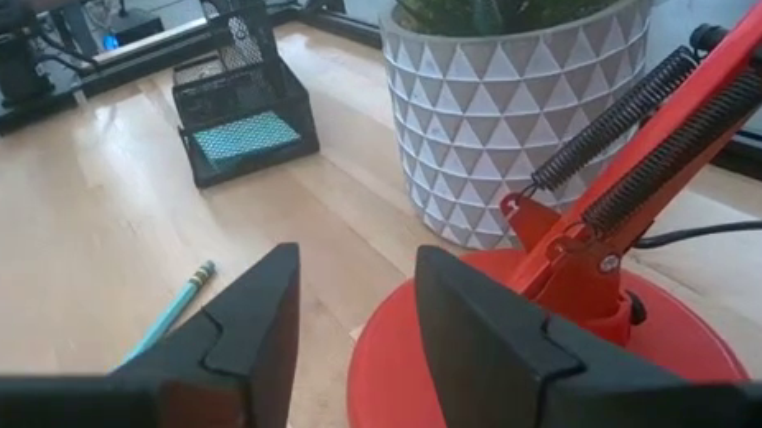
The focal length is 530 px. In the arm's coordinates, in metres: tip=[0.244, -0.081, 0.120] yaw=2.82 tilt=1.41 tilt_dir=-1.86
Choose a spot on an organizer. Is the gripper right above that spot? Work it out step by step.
Organizer: pixel (246, 114)
Spot straight below the gripper: below the picture
Error right in the picture ≈ -0.094 m
Error up in the picture ≈ 0.359 m
Picture right, in the arm's axes = (cos(yaw), sin(yaw)) = (cos(2.82), sin(2.82)) = (-0.949, 0.316)
Picture up, in the arm's axes = (-sin(yaw), cos(yaw)) = (-0.316, -0.949)
Move = error right × picture right + error up × picture up = -0.094 × (-0.949, 0.316) + 0.359 × (-0.316, -0.949) = (-0.024, -0.370) m
Goal = tip + move = (0.244, -0.081) + (-0.024, -0.370) = (0.220, -0.451) m
Distance to move = √((-0.024)² + (-0.370)²) = 0.371 m
Lined up (within 0.02 m)? 0.371 ≥ 0.02, so no
